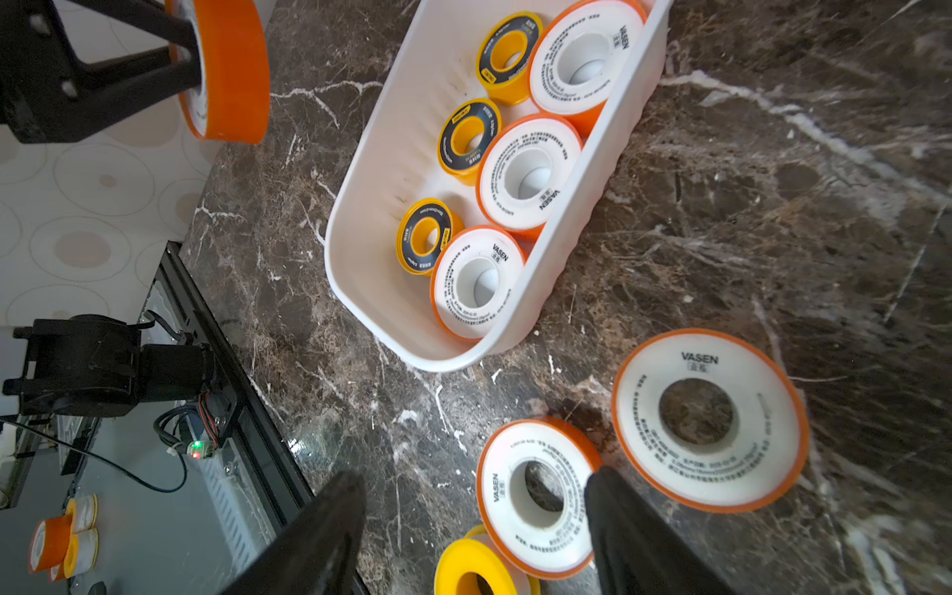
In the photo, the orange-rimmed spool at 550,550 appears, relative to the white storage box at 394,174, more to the right.
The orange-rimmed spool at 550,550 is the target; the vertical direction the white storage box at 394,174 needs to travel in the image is down.
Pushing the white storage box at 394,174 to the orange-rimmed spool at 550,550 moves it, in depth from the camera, closer
